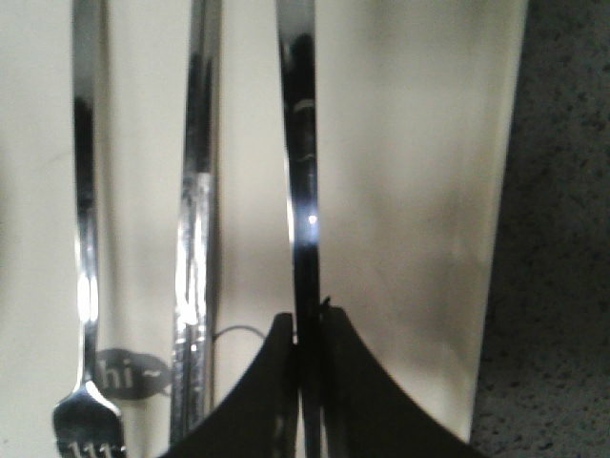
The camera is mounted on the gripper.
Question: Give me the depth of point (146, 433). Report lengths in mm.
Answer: 167 mm.

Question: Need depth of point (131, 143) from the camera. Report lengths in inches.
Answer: 6.0 in.

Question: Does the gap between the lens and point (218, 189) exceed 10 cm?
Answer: Yes.

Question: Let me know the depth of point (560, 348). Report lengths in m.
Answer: 0.147 m.

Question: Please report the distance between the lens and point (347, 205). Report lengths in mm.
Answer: 148 mm.

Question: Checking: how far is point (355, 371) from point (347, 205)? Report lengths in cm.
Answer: 7.1 cm.

